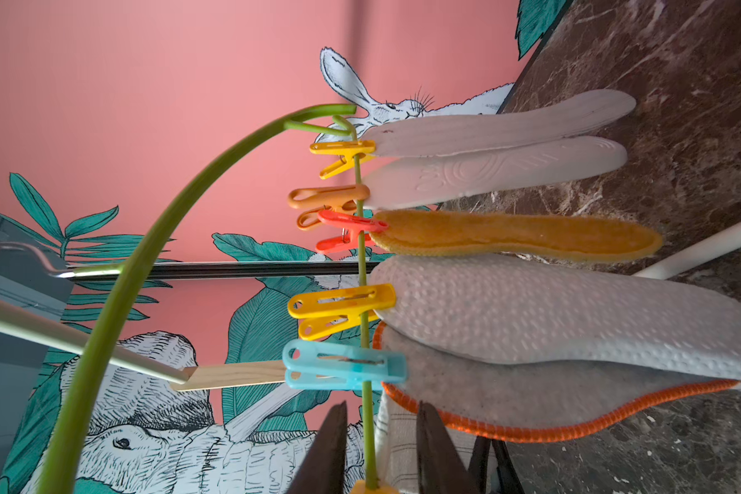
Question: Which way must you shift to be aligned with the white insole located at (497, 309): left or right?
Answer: right

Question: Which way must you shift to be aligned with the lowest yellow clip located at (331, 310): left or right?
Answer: left

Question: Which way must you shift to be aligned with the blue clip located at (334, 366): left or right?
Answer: left

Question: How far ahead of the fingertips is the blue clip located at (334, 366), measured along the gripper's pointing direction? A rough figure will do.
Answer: 1 inch

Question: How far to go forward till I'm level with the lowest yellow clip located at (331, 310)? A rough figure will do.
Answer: 2 inches

